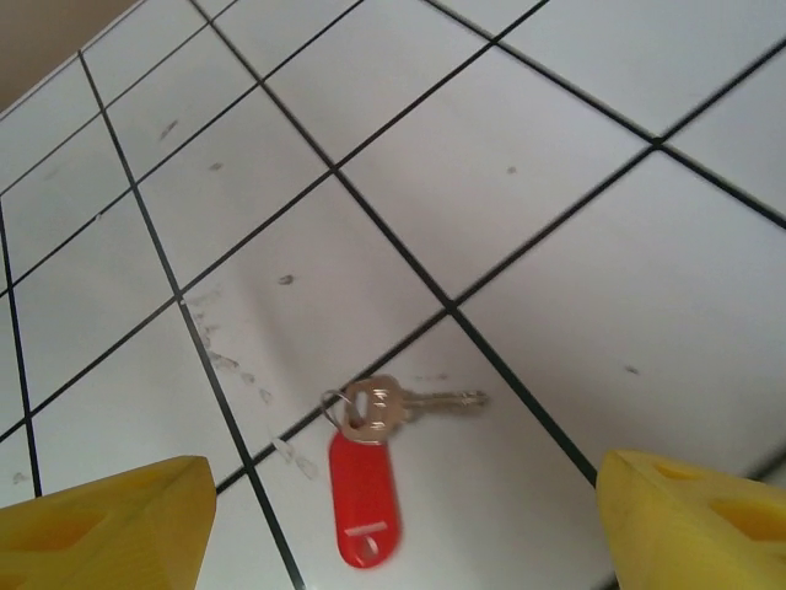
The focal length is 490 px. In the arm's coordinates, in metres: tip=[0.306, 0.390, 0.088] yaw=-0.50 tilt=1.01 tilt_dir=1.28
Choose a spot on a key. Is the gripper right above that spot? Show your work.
Key: pixel (375, 406)
Spot straight below the gripper: (477, 513)
Gap right in the image: about -0.034 m
Gap up in the image: about 0.039 m
Image right, in the arm's axes = (cos(yaw), sin(yaw)) = (cos(-0.50), sin(-0.50)) = (0.878, -0.479)
Image up, in the arm's axes = (-sin(yaw), cos(yaw)) = (0.479, 0.878)
Move = gap right * image right + gap up * image up = -0.034 * (0.878, -0.479) + 0.039 * (0.479, 0.878) = (-0.011, 0.051) m
New position = tip + move = (0.306, 0.390) + (-0.011, 0.051) = (0.295, 0.441) m
Distance to move = sqrt((-0.011)^2 + 0.051^2) = 0.052 m
Lined up (within 0.02 m)? 0.052 >= 0.02, so no
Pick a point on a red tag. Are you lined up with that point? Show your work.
Red tag: pixel (361, 497)
Spot straight below the gripper: (477, 513)
Gap right in the image: about -0.039 m
Gap up in the image: about 0.007 m
Image right, in the arm's axes = (cos(yaw), sin(yaw)) = (cos(-0.50), sin(-0.50)) = (0.878, -0.479)
Image up, in the arm's axes = (-sin(yaw), cos(yaw)) = (0.479, 0.878)
Move = gap right * image right + gap up * image up = -0.039 * (0.878, -0.479) + 0.007 * (0.479, 0.878) = (-0.031, 0.025) m
New position = tip + move = (0.306, 0.390) + (-0.031, 0.025) = (0.275, 0.415) m
Distance to move = sqrt((-0.031)^2 + 0.025^2) = 0.040 m
Lined up (within 0.02 m)? 0.040 >= 0.02, so no
